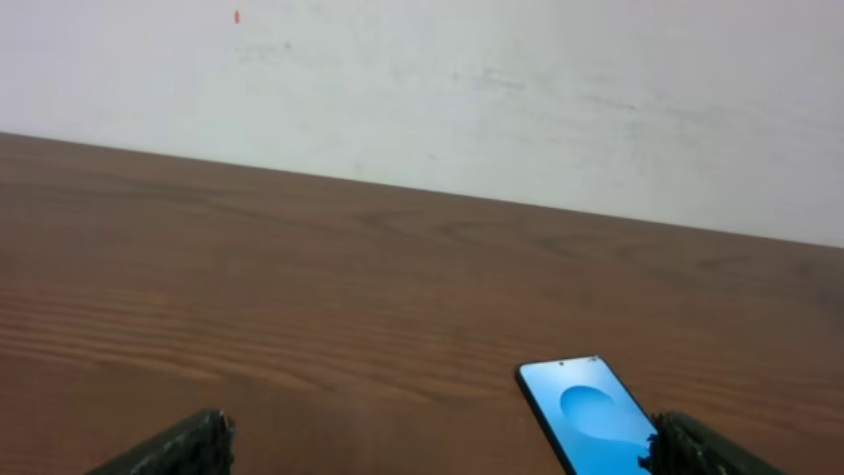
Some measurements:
- forward TCP travel left to the phone: 0.171 metres
